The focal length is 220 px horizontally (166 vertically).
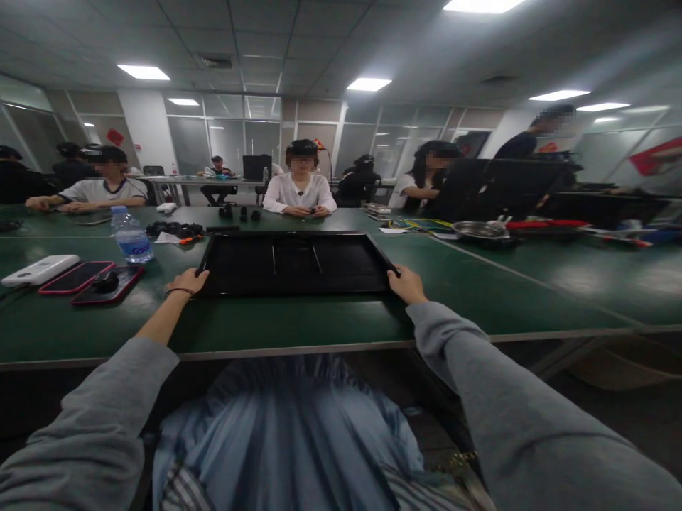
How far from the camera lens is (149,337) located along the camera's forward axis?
241mm

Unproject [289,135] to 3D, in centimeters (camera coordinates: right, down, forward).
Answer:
(-127.0, -393.4, 529.7)

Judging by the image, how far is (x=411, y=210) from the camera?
2019mm

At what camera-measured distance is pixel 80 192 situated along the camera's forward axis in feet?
3.89

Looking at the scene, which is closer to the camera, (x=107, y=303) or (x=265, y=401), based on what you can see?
(x=107, y=303)

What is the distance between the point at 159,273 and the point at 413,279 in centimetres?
61.2

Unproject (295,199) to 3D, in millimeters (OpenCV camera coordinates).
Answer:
(-320, -524, 1522)

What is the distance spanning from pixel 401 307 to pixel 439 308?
0.09m

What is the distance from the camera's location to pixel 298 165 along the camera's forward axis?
1265 millimetres

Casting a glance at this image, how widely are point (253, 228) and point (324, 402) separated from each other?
0.94 m

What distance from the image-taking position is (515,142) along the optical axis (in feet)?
9.06

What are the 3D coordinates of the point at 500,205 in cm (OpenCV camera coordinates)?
(81.8, -35.6, 146.5)

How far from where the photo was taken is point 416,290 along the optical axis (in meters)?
0.50

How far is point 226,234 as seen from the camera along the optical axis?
58.0 centimetres

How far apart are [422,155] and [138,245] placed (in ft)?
6.28

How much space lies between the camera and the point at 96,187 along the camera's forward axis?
1.22 meters

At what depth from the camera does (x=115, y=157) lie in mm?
1199

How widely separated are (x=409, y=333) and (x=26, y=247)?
1479 mm

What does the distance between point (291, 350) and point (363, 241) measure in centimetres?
50.0
